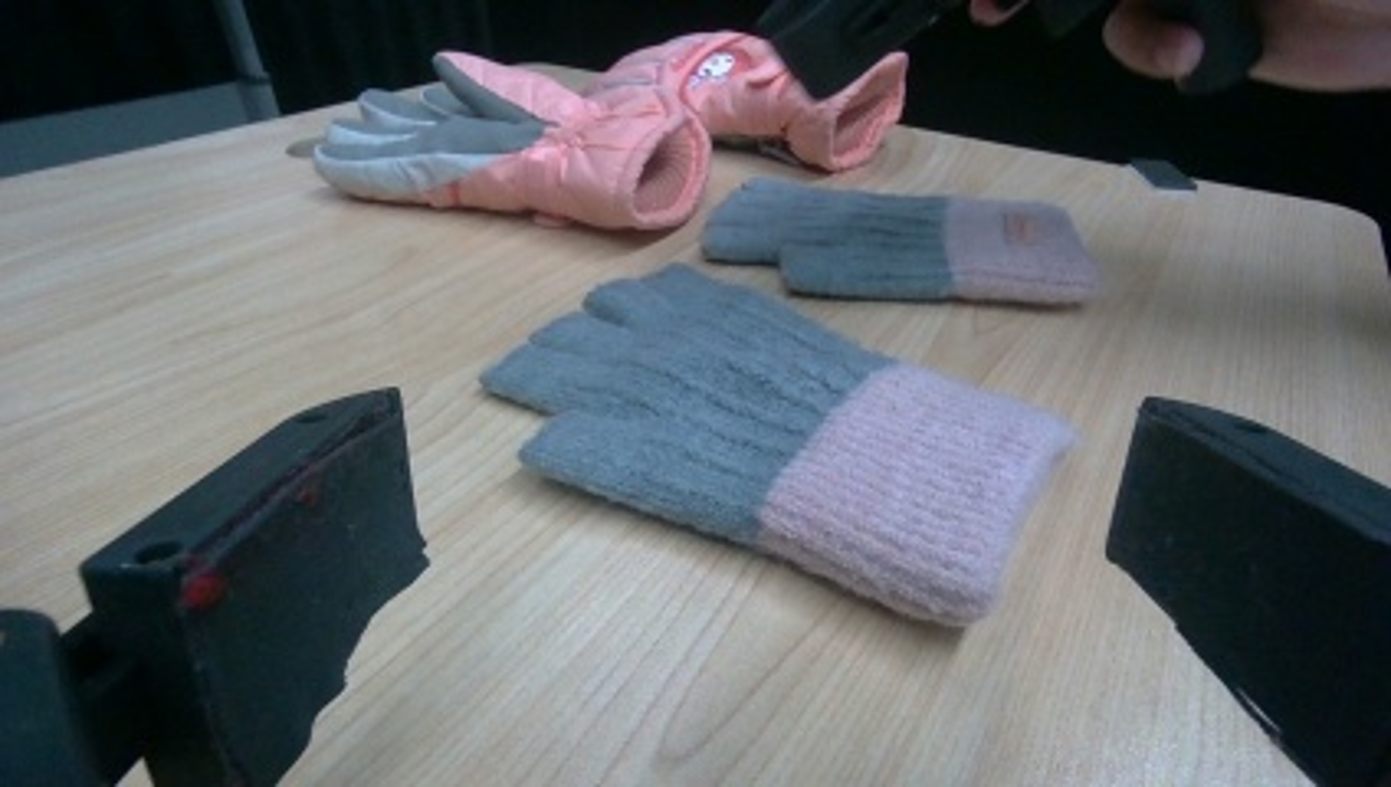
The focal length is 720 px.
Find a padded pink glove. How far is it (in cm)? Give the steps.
Location: (723, 70)
Edge pixels: (603, 78), (896, 115)
Apparent span = √((896 - 603)² + (115 - 78)²) = 295 px
Real span ≈ 18.3 cm
Depth = focal length · real span / apparent span = 720 · 18.3 / 295 = 44.7 cm
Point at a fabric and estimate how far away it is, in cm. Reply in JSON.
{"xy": [756, 431], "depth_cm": 18.9}
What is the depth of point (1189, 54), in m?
0.221
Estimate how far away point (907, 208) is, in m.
0.322
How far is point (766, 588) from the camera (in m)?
0.162
